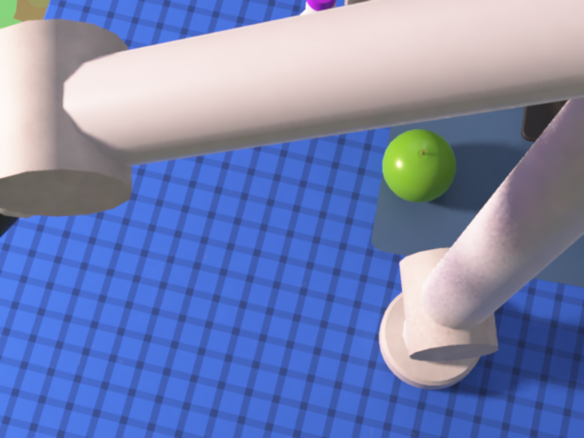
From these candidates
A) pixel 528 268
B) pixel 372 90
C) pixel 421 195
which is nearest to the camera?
pixel 372 90

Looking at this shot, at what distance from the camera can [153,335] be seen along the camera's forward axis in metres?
1.23

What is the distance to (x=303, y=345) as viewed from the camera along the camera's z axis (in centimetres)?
122.7

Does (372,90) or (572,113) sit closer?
(372,90)

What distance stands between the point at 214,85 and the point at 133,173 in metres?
0.72

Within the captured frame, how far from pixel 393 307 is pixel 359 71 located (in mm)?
679

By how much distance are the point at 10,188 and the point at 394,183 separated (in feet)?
2.13

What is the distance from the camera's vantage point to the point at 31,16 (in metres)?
2.27

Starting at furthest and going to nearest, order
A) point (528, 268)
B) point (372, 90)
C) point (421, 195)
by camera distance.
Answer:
point (421, 195) → point (528, 268) → point (372, 90)

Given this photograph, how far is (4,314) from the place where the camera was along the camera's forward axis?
1.24m

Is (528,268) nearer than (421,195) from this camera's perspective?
Yes

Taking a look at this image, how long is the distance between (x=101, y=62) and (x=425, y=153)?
63.6 centimetres

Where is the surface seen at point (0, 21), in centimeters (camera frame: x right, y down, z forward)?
(-58.9, -39.9, 226.7)

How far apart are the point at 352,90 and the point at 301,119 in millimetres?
34

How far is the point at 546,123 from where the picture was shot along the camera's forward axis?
4.239ft

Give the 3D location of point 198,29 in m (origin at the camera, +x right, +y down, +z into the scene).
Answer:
(-0.111, -0.226, 1.341)

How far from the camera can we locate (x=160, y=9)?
1.35 meters

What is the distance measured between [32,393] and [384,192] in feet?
1.47

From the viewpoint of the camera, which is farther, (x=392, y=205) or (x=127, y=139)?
(x=392, y=205)

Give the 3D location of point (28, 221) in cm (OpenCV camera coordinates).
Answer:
(-29.9, 0.3, 127.2)

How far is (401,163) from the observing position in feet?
3.98

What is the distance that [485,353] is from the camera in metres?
1.07

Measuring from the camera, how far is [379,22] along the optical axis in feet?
1.79
